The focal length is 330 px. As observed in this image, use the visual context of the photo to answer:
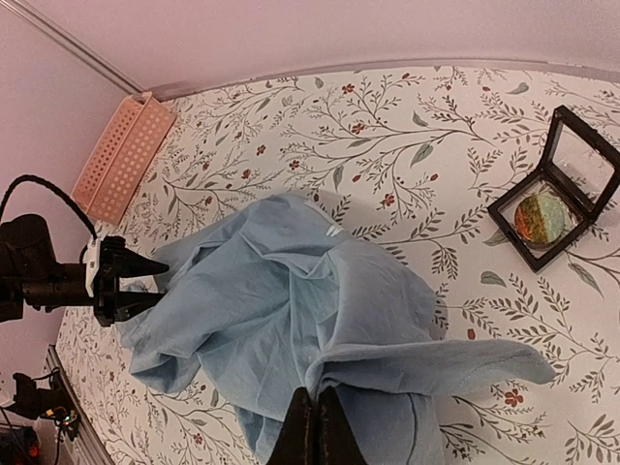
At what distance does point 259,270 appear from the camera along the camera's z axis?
0.329 m

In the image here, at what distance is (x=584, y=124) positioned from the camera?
0.542 ft

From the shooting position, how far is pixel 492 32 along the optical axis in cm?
28.6

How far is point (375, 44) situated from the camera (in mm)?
385

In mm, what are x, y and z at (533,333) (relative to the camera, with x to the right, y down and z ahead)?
(171, 80, 207)

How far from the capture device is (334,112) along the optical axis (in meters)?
0.402

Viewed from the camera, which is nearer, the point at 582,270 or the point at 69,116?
the point at 582,270

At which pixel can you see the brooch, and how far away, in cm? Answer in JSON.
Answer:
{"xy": [542, 218], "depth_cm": 22.0}

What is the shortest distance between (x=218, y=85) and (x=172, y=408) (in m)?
0.593

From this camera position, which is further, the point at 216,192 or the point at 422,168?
the point at 216,192

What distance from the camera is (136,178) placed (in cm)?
61.8

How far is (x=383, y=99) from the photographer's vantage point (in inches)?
14.53

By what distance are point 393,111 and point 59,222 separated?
0.805 metres

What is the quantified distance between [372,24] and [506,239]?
0.982 ft

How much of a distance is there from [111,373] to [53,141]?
22.38 inches

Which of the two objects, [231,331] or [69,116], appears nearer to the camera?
[231,331]

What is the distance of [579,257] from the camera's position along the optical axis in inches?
8.09

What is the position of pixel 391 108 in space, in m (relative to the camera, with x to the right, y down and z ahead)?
(0.092, -0.141, 0.358)
